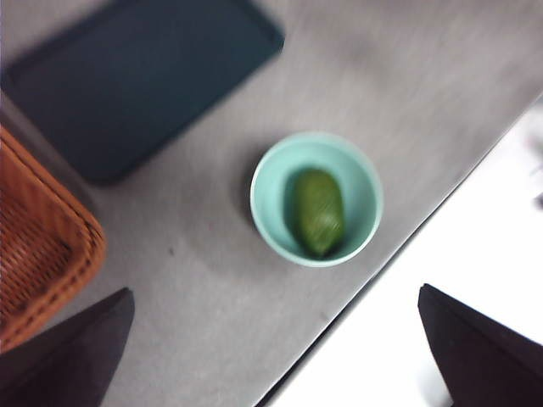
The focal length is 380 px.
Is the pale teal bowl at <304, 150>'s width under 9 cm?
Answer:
Nope
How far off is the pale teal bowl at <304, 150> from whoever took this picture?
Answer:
About 37.0 cm
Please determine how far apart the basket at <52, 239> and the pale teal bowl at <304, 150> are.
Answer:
About 24.1 cm
